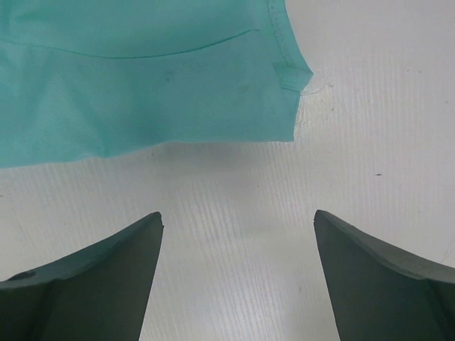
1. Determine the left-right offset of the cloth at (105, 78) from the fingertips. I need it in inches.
4 in to the left.
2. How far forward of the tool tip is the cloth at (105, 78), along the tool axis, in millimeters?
About 98 mm.
